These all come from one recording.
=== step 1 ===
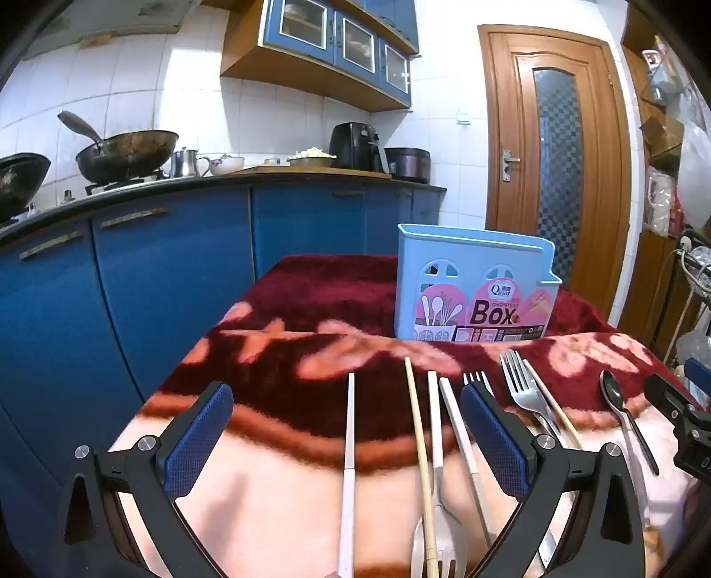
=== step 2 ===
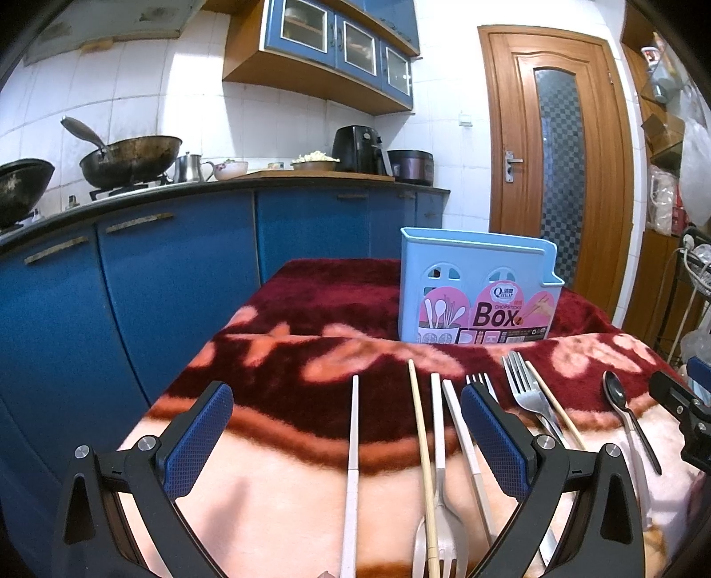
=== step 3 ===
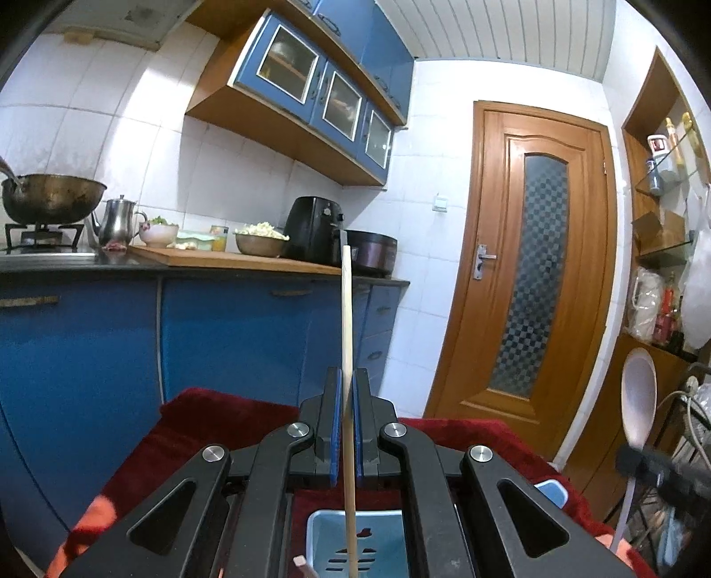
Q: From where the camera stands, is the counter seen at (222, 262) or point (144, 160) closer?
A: the counter seen at (222, 262)
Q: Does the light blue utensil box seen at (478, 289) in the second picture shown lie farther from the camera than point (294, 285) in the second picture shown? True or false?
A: false
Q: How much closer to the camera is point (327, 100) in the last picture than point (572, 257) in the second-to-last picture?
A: 21.8 centimeters
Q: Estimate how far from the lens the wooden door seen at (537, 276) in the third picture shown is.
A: 113.2 centimeters
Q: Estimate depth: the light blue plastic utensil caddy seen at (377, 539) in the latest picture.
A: 12.9 centimeters
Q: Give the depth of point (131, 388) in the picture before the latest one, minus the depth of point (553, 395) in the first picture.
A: 27.4 centimeters
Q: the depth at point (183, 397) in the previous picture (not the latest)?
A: 18.6 centimeters
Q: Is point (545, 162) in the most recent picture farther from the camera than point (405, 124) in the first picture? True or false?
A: false
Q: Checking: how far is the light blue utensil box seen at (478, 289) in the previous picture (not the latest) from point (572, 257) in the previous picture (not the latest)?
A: 141.6 centimeters
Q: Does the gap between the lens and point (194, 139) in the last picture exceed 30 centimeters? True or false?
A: true
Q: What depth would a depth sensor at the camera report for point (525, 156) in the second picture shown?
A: 109.7 centimeters
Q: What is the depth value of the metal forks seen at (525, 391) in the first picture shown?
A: 17.2 centimeters
